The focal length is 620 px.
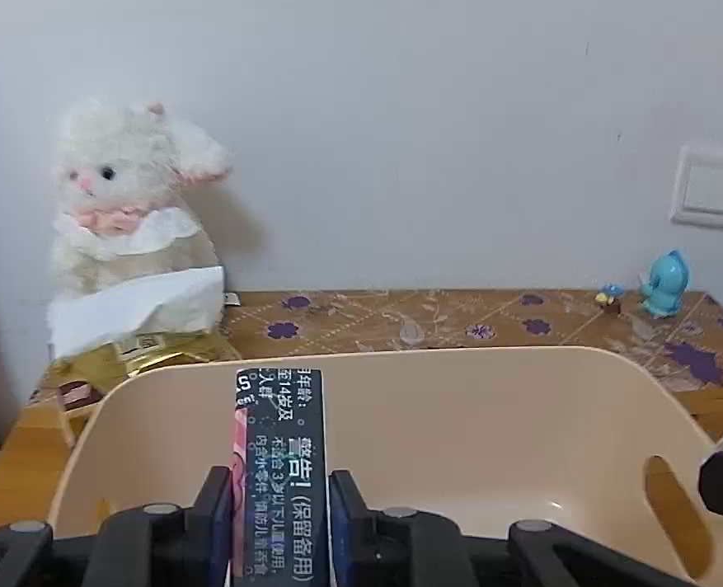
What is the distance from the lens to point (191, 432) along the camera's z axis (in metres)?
0.325

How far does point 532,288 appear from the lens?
26.32 inches

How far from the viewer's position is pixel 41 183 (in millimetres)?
560

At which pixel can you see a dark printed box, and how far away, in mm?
(279, 500), 136 mm

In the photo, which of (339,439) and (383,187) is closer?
(339,439)

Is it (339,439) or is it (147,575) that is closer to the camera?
(147,575)

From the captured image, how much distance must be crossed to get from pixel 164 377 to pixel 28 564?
0.786 feet

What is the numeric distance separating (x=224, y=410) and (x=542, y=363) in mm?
181

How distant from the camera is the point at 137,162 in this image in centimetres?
46.6

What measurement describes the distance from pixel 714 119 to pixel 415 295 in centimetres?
40.4

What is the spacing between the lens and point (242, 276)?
634 mm

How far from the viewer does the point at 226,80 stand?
0.542 metres

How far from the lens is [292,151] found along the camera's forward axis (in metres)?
0.580

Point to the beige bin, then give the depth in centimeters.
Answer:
(595, 391), 34.3 centimeters

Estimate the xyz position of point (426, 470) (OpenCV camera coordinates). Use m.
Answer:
(0.041, 0.106, 0.363)

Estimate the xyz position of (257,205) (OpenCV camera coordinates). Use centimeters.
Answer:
(-10.2, -8.8, 60.1)

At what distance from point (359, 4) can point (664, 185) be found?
38.0cm

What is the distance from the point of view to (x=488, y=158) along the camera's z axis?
0.600m

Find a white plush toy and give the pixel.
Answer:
(138, 201)

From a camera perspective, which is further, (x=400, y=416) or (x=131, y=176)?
(x=131, y=176)
